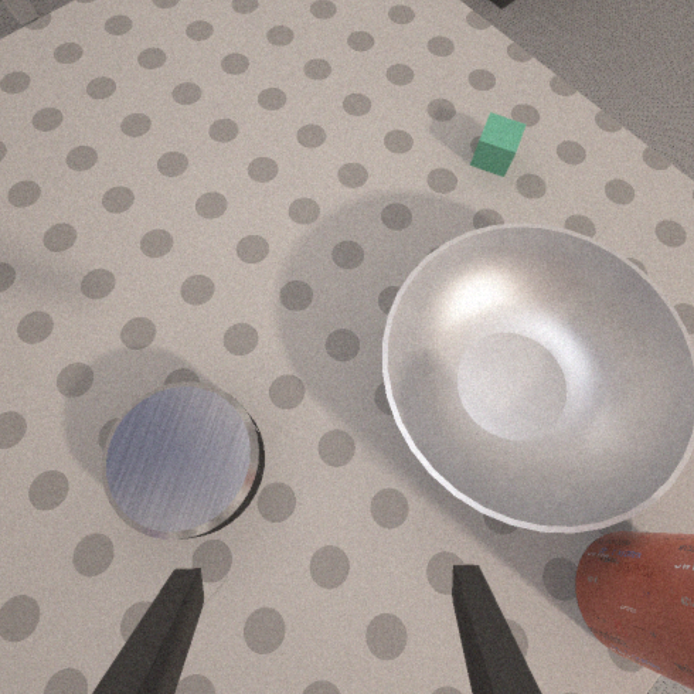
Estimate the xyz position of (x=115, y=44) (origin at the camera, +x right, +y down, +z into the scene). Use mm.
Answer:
(-189, -247, 416)

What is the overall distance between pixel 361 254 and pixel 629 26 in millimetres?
1611

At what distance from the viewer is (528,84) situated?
0.413 meters

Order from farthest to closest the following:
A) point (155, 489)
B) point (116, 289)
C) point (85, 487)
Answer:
point (116, 289) → point (85, 487) → point (155, 489)

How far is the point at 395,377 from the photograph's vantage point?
0.297 m

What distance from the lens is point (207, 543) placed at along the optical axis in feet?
0.977

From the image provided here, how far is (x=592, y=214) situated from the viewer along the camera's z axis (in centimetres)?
37.4

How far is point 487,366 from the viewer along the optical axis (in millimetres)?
331

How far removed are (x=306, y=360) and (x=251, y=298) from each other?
0.058 meters

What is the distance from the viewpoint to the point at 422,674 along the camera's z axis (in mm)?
279

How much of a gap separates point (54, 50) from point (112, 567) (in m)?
0.398

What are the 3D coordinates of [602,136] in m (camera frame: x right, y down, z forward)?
(0.202, -0.166, 0.397)

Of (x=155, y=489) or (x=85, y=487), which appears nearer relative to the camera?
(x=155, y=489)

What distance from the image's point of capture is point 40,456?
0.311 m

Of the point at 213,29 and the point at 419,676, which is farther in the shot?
the point at 213,29

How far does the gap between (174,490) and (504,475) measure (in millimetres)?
186

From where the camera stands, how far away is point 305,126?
1.292ft
